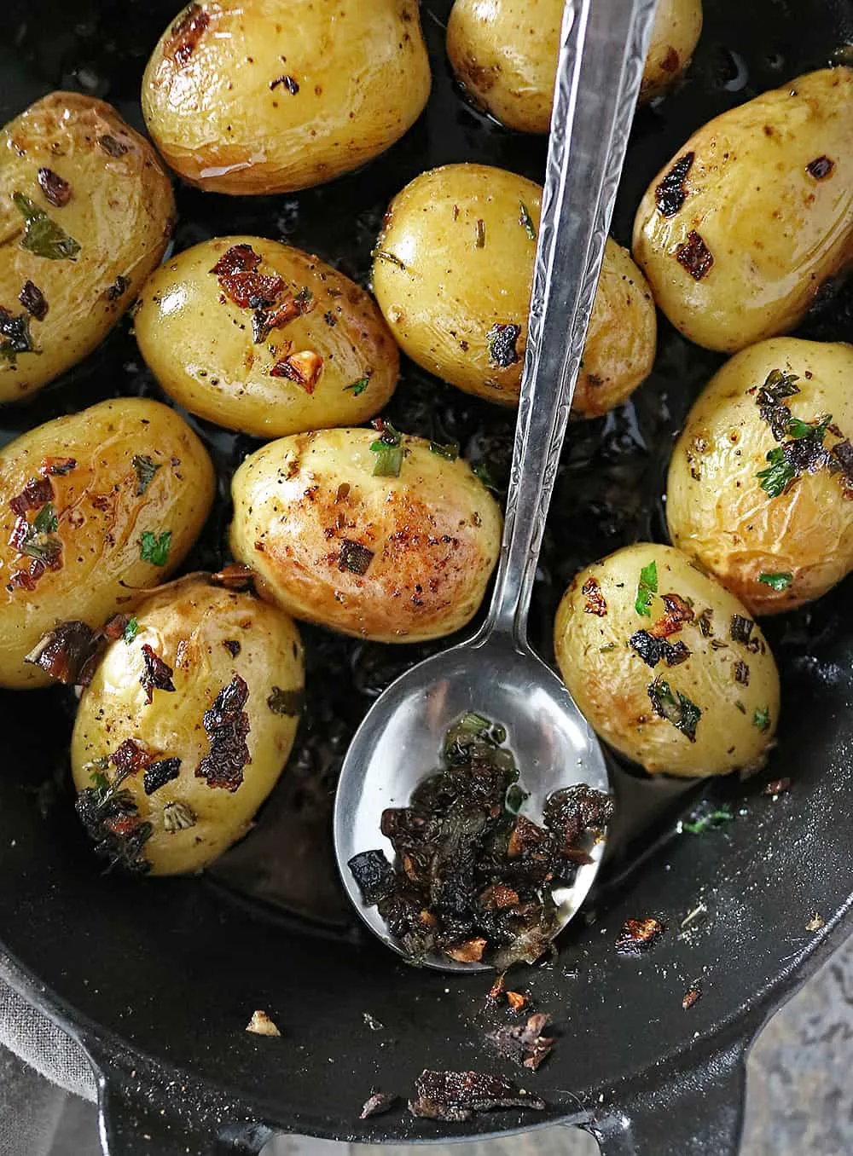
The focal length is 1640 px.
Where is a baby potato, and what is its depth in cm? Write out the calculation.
Position in the image: (187, 726)
Edges: (129, 867), (242, 594)
Apparent span = √((242 - 129)² + (867 - 594)²) = 295 px
Real span ≈ 4.7 cm
Distance = focal length · real span / apparent span = 1640 · 4.7 / 295 = 26.1 cm
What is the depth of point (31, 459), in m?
0.258
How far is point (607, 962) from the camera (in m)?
0.277
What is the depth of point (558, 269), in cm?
22.8
